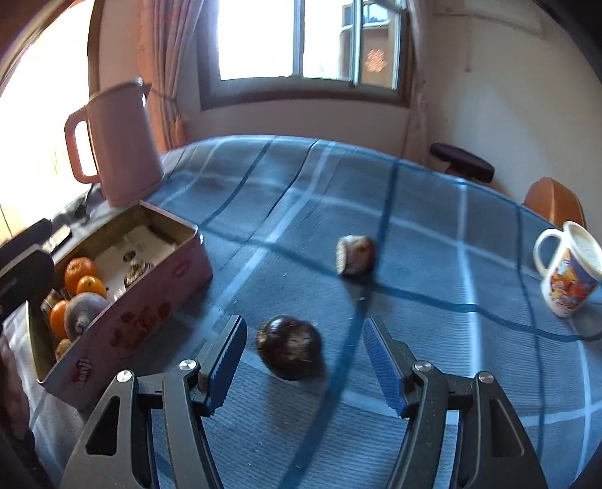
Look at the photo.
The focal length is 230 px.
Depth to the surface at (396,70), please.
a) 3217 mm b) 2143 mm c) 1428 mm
c) 1428 mm
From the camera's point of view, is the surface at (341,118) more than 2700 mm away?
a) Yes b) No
b) No
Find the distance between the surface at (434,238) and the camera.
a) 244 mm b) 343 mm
a) 244 mm
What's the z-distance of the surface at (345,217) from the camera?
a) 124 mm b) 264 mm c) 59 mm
b) 264 mm
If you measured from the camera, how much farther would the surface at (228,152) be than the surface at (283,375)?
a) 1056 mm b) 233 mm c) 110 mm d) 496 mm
b) 233 mm
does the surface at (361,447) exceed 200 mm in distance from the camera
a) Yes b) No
b) No
